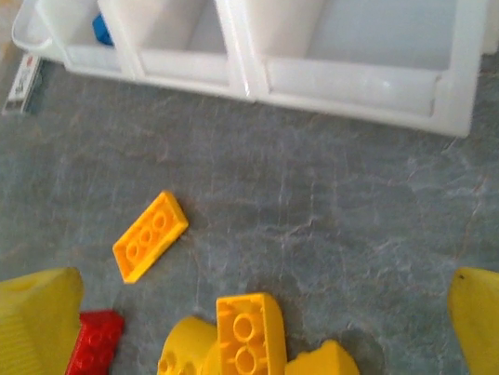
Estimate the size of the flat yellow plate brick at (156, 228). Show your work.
Actual span ≈ 6.7 cm
Edge pixels: (118, 268), (179, 204)
Span in the image = √((179 - 118)² + (268 - 204)²) = 88 px
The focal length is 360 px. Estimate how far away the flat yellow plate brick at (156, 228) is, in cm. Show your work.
Depth = focal length × actual span / span in the image = 360 × 6.7 / 88 = 27.4 cm
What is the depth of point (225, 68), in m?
0.227
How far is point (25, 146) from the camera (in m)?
0.429
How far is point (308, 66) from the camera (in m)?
0.190
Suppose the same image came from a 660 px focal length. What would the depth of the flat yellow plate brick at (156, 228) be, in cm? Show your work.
Depth = focal length × actual span / span in the image = 660 × 6.7 / 88 = 50.2 cm
